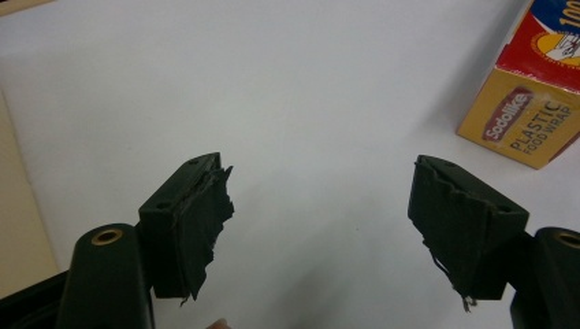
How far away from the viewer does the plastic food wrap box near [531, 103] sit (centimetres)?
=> Somewhere near 15.2 centimetres.
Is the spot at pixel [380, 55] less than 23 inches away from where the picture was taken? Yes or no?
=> yes
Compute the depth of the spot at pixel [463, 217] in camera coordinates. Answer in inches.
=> Depth: 3.0 inches.
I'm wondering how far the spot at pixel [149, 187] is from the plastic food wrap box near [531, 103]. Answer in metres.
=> Somewhere around 0.214 metres.
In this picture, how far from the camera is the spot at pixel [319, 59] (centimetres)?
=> About 24.4 centimetres.
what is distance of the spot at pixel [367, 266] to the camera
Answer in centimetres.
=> About 14.5 centimetres.
